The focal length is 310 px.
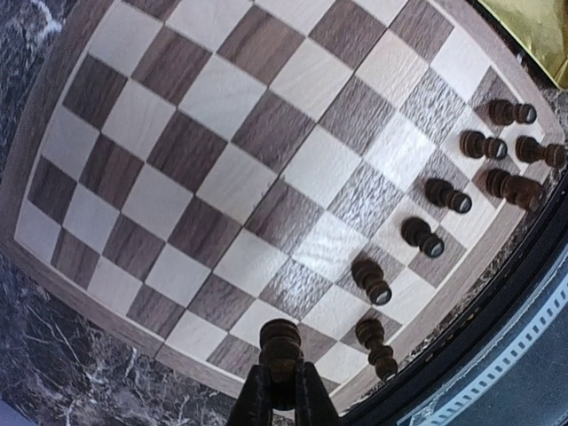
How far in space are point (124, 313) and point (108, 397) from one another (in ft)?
0.49

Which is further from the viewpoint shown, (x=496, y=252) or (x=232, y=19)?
(x=496, y=252)

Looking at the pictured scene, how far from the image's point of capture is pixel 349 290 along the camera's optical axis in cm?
16.3

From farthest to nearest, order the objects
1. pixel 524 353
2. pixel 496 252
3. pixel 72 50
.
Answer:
pixel 524 353 > pixel 496 252 > pixel 72 50

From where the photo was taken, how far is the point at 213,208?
0.15m

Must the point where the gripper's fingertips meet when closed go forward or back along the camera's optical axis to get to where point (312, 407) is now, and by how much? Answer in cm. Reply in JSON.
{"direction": "back", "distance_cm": 2.8}

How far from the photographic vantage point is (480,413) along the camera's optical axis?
0.787 feet

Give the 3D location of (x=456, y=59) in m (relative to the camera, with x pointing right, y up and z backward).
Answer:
(0.094, 0.081, -0.126)

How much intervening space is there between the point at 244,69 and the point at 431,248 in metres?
0.12

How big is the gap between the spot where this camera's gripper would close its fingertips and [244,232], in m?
0.08

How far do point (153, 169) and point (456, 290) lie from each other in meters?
0.19

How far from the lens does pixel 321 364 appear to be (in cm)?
17.9

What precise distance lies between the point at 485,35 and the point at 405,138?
8.3 cm

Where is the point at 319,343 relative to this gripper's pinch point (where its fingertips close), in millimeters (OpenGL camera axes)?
(23, -25, -81)

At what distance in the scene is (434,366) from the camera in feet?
0.71

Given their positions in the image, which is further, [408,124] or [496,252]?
[496,252]

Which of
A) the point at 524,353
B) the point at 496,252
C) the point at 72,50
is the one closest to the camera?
the point at 72,50

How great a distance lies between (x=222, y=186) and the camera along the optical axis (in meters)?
0.14

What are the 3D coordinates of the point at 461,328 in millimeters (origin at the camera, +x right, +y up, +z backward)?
(153, -95, -209)

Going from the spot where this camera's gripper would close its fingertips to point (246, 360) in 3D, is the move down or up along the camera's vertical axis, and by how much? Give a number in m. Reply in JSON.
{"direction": "down", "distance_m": 0.038}

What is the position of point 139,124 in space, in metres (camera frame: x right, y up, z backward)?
(-0.066, 0.043, -0.132)

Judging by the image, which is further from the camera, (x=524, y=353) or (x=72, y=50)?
(x=524, y=353)

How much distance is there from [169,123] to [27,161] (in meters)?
0.09

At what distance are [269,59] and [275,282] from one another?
112 millimetres

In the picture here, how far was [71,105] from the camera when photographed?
0.12 meters

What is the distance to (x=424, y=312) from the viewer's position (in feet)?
0.56

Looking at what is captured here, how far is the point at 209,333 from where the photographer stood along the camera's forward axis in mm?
169
